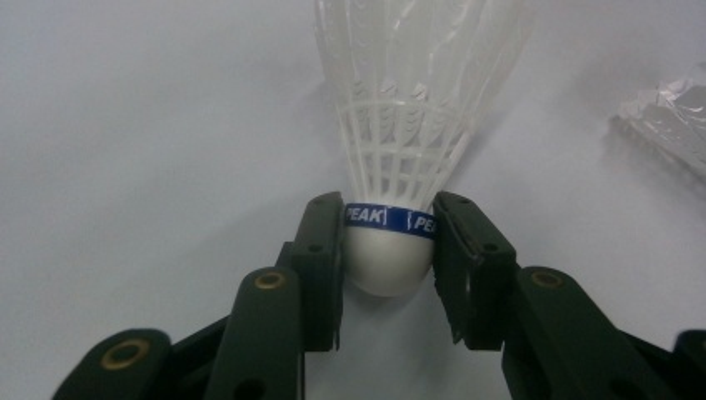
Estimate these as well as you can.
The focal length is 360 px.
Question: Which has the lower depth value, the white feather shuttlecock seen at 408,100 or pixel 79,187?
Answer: The white feather shuttlecock seen at 408,100

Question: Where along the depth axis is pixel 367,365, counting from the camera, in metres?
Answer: Around 0.102 metres

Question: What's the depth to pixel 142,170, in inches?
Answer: Around 4.4 inches

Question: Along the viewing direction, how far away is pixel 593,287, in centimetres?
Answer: Around 12.1 centimetres

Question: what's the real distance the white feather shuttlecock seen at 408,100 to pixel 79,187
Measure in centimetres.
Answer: Around 10.0 centimetres

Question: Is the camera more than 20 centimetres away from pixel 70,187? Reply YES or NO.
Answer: NO

